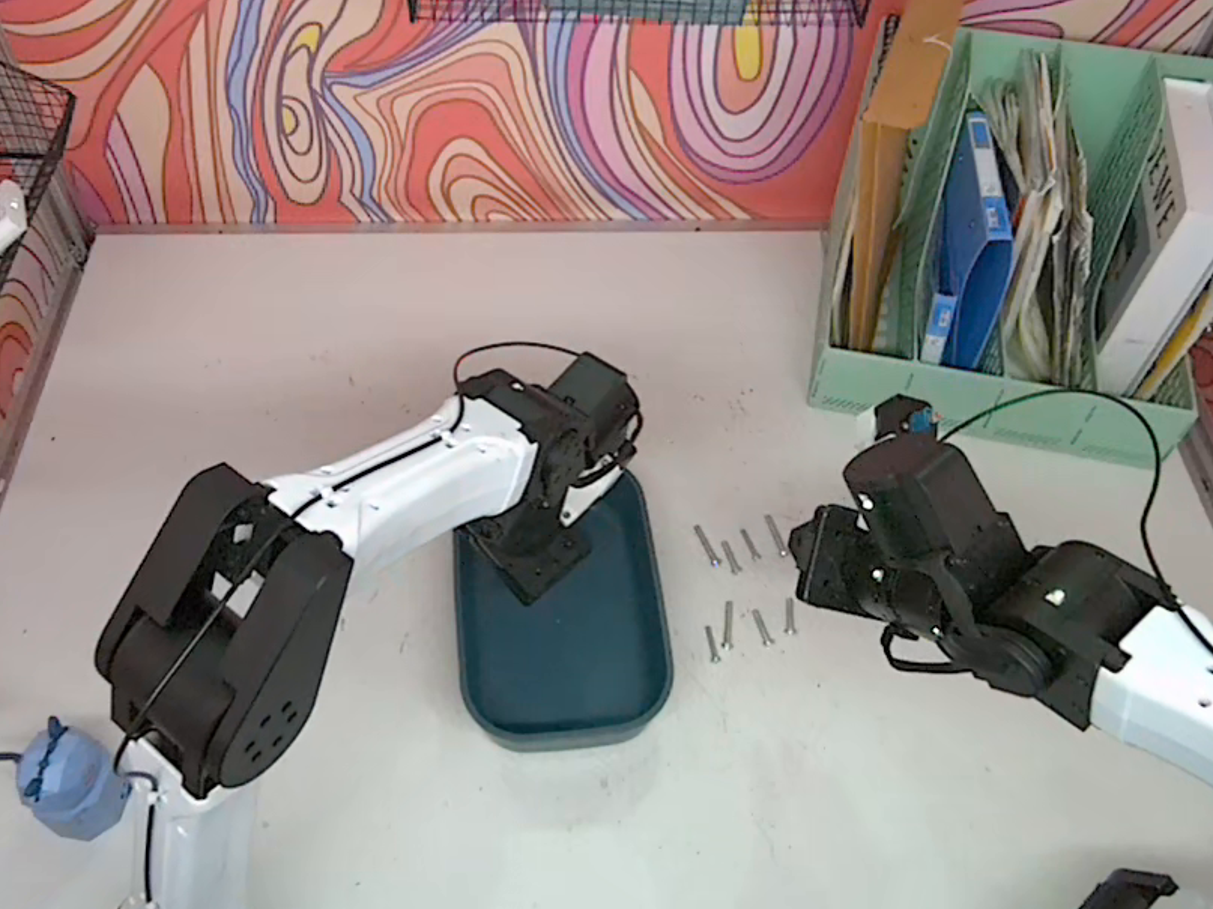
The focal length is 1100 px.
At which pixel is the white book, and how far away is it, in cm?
(1201, 206), 87.3 cm
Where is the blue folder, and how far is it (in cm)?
(982, 235), 91.9 cm
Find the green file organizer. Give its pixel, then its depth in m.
(968, 284), 0.956 m
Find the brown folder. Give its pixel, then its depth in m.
(919, 39), 0.894 m
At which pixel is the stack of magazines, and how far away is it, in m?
(1055, 338), 0.998 m
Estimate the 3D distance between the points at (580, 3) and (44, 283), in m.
0.721
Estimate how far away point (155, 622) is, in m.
0.519
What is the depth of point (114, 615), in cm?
52.9
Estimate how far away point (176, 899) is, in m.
0.588
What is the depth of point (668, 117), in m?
1.168
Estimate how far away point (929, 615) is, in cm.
62.5
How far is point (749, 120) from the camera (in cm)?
117.2
